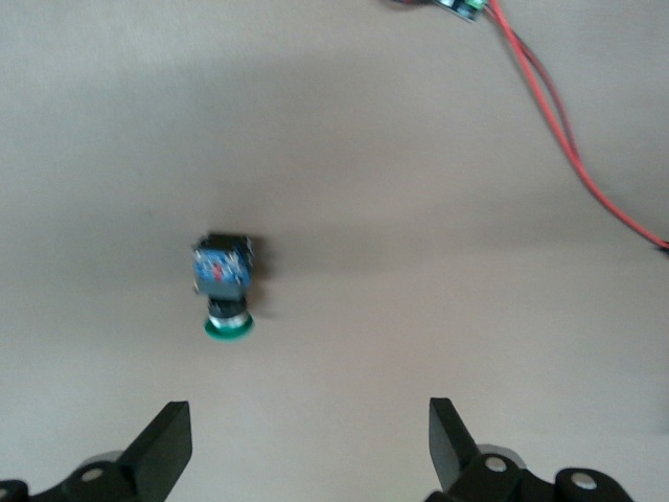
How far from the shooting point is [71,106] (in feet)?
0.881

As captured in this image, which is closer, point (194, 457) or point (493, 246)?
point (493, 246)

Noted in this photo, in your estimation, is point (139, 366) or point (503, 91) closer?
point (503, 91)

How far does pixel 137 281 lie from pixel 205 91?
0.173 metres

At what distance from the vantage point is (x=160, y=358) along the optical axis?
38.0cm

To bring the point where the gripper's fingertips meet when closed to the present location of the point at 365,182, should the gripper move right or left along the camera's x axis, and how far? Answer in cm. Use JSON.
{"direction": "right", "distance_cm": 2.8}

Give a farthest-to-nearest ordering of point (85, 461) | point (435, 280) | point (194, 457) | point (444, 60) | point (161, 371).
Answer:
point (85, 461) > point (194, 457) > point (161, 371) > point (435, 280) > point (444, 60)

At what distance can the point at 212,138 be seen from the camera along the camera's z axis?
0.877 ft

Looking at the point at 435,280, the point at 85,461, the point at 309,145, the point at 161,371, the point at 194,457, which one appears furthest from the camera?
the point at 85,461

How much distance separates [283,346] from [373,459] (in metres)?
0.165

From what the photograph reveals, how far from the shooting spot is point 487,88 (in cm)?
22.9

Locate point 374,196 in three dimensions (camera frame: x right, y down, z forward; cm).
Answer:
(2.5, -4.0, 27.2)

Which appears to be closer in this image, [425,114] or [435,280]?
[425,114]

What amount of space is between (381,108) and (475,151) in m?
0.063

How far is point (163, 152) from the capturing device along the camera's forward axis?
27.7cm

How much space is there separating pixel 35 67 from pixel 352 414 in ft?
1.194

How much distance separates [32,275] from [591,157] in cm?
43.8

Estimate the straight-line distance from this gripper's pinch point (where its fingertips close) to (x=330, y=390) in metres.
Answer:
0.214

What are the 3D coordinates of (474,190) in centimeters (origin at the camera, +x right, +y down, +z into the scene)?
(8.8, -4.2, 26.0)

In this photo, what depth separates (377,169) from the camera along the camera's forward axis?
262mm

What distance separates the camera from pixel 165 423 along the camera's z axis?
0.430ft

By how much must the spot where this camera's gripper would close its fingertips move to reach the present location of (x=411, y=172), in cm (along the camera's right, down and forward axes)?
(5.7, -11.6, 9.6)

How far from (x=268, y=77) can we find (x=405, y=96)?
83 mm

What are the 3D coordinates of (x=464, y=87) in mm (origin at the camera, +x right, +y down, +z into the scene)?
(73, -96, 231)

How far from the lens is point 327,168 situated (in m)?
0.267

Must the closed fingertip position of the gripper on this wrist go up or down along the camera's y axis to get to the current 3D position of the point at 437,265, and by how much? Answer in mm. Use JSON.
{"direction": "up", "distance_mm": 55}

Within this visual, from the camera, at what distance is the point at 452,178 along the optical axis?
25.8 cm
